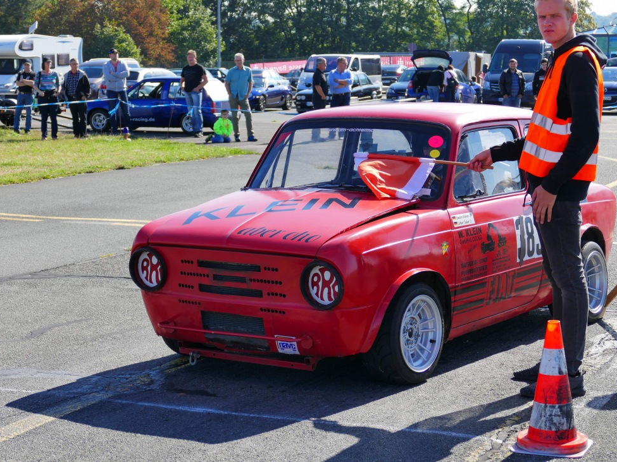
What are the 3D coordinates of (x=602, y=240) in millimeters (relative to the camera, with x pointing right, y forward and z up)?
(2097, 6445, -68)

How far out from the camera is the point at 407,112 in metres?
5.78

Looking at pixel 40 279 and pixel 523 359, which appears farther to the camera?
pixel 40 279

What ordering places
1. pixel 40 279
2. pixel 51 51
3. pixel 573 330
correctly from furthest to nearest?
pixel 51 51 → pixel 40 279 → pixel 573 330

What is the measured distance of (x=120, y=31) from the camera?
209 ft

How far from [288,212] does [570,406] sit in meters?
1.93

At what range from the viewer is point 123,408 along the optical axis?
15.6 feet

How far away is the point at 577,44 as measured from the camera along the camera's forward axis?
4542mm

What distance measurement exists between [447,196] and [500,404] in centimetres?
130

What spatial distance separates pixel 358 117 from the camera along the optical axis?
588 cm

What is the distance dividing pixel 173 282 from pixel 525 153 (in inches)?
81.2

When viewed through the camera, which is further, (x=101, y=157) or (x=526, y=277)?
(x=101, y=157)

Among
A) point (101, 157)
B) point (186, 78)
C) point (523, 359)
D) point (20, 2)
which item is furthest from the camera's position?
point (20, 2)

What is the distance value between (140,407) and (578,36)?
9.77 ft

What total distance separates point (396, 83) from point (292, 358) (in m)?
34.0

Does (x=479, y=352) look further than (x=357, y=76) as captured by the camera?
No

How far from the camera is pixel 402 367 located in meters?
4.90

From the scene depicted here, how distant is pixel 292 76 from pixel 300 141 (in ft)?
161

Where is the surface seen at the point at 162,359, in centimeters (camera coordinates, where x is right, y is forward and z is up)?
(-92, 567, -81)

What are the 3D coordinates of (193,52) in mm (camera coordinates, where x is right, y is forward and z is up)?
(-2674, 20954, 4143)

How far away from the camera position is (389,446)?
416cm

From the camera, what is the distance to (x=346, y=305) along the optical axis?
15.2 feet

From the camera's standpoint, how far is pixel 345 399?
15.9 ft
